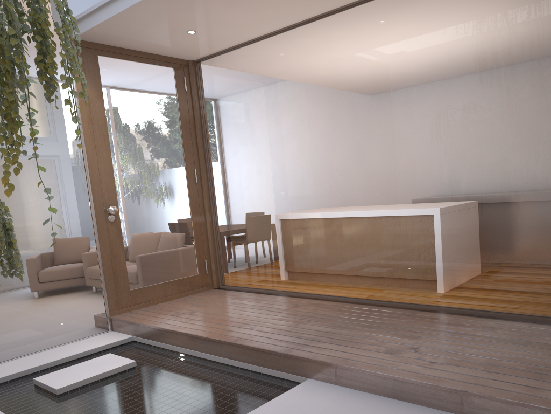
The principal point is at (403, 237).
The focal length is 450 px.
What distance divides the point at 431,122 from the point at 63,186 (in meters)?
3.17

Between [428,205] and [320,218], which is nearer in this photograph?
[428,205]

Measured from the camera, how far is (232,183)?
4.74 m

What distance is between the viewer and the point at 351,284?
4020 millimetres

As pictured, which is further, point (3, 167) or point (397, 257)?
point (397, 257)

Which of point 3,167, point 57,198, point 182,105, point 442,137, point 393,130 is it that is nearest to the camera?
point 3,167

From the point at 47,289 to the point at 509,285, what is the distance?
3769mm

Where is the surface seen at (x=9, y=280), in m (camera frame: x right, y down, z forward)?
(-3.10, 0.33, 3.57)

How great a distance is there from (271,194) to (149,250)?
1.33 metres

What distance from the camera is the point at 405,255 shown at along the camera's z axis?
12.0ft

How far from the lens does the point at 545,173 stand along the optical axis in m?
2.96

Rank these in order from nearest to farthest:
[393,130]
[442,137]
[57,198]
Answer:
[442,137] < [393,130] < [57,198]

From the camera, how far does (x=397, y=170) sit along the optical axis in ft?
11.8

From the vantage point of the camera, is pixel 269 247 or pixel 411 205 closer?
pixel 411 205

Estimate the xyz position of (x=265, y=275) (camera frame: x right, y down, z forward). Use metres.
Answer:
(-1.41, 0.39, 4.65)

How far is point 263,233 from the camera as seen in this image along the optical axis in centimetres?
457

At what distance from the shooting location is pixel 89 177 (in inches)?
158

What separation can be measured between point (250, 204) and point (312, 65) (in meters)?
1.54

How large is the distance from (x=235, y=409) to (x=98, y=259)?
8.20ft

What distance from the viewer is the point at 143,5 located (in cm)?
335

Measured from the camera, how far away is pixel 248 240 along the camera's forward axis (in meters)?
4.72

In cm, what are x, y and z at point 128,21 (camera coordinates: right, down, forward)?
(-223, -173, 363)

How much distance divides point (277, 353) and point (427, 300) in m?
1.23
